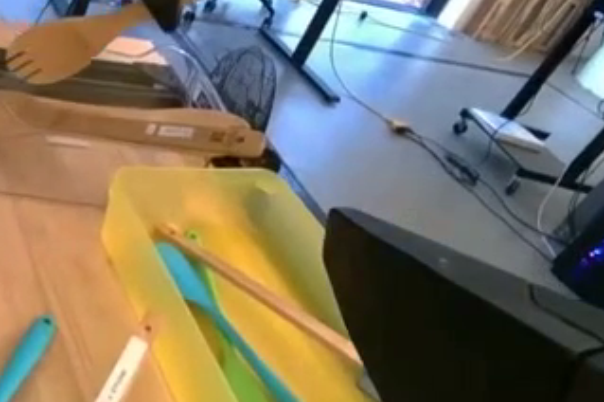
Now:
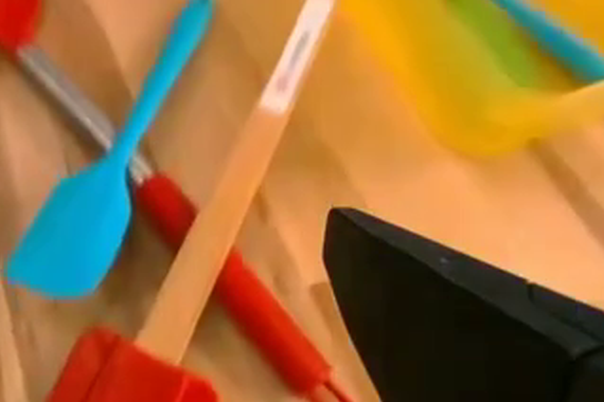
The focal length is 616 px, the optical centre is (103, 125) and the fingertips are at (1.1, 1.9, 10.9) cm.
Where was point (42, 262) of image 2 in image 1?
out of view
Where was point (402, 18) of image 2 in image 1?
[191, 370]
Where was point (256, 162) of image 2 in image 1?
out of view
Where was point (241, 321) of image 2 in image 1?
out of view
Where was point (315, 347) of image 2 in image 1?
out of view
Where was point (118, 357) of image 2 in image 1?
out of view
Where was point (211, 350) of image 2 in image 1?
out of view
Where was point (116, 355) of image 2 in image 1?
out of view
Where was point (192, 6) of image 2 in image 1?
[36, 327]
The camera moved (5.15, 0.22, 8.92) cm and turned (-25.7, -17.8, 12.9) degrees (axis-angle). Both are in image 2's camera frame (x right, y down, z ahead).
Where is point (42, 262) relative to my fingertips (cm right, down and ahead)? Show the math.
In image 1: out of view, so can't triangulate
Depth ≈ 25.1 cm
Right of the camera = (x − centre x) × depth / focal length = (42 − 103) × 25.1 / 616 = -2.5 cm
Down from the camera = (y − centre y) × depth / focal length = (262 − 125) × 25.1 / 616 = 5.6 cm
Offset = (right, down, depth) − fingertips = (-2.5, 5.6, 25.1) − (1.1, 1.9, 10.9) = (-3.6, 3.7, 14.2) cm
Between the fingers? no
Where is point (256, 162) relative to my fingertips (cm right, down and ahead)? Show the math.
In image 1: out of view, so can't triangulate
Depth ≈ 27.1 cm
Right of the camera = (x − centre x) × depth / focal length = (256 − 103) × 27.1 / 616 = 6.7 cm
Down from the camera = (y − centre y) × depth / focal length = (162 − 125) × 27.1 / 616 = 1.6 cm
Offset = (right, down, depth) − fingertips = (6.7, 1.6, 27.1) − (1.1, 1.9, 10.9) = (5.6, -0.3, 16.2) cm
Between the fingers? no
